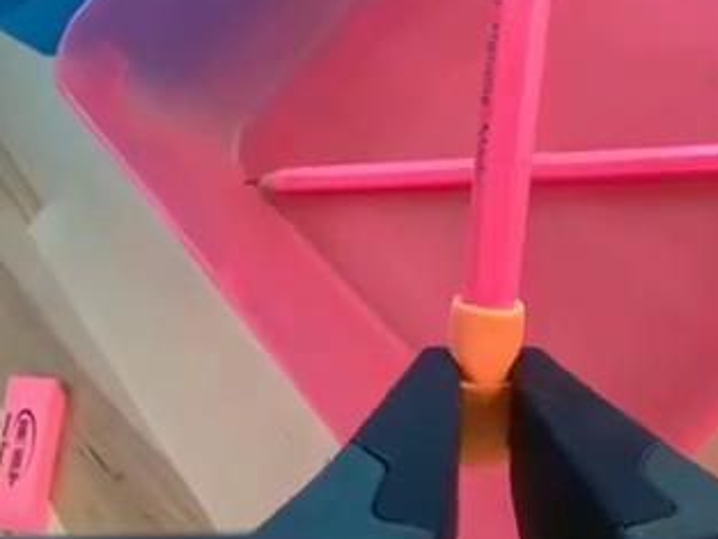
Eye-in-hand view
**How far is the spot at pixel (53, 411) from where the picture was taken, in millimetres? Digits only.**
259

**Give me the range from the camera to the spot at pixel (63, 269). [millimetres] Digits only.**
279

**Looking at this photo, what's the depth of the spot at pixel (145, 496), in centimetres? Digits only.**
23.6

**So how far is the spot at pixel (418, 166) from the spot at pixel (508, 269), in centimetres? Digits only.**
12.4

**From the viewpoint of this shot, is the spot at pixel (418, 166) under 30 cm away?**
Yes

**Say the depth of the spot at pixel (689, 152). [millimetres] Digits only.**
183

